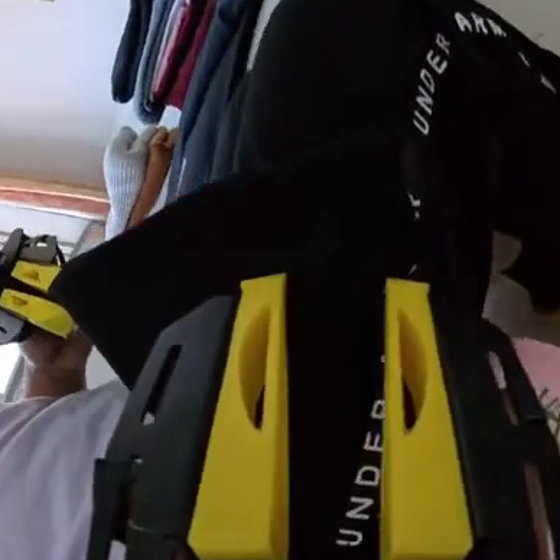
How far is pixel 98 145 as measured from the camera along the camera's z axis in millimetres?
2604

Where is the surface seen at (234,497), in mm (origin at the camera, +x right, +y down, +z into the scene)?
(-9, 37, 64)

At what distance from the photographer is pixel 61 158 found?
8.506 ft

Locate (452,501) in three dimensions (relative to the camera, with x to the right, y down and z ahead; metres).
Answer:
(0.029, 0.038, 0.058)

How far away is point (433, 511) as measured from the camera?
0.189ft

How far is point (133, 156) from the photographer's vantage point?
3.471 ft

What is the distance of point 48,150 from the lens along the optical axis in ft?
8.366

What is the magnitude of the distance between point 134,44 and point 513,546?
42.74 inches

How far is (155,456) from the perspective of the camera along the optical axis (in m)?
0.073

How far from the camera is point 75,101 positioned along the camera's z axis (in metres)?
2.418

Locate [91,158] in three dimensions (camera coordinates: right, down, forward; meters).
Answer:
(-1.302, -0.856, 2.638)

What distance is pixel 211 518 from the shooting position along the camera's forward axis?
0.061 m

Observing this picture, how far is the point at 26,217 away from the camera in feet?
8.245
